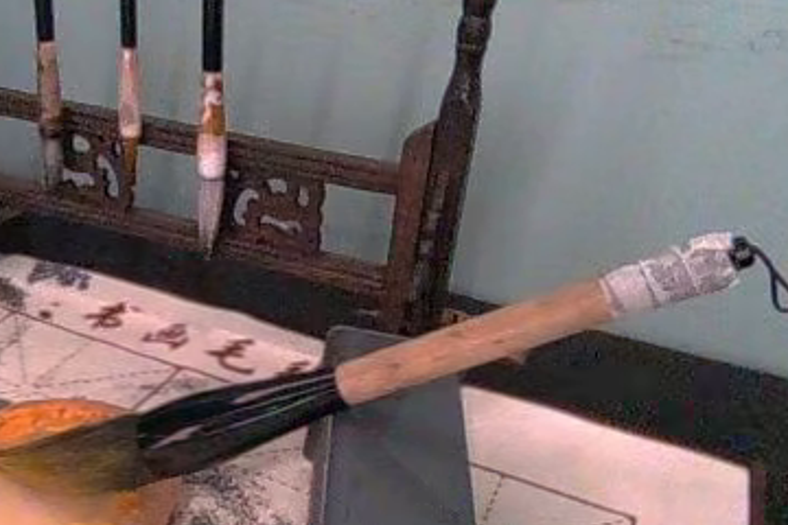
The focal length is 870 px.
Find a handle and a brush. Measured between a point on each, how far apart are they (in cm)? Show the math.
Handle: at (699, 267), depth ≈ 21.4 cm
Brush: at (182, 436), depth ≈ 28.5 cm
Gap across the image ≈ 14.6 cm
Depth gap = 28.5 - 21.4 = 7.1 cm
Straight-line distance = sqrt(gap across the image^2 + depth gap^2) = sqrt(14.6^2 + 7.1^2) = 16.2 cm
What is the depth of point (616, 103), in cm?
40.7
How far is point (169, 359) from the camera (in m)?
0.407
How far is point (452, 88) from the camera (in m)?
0.321
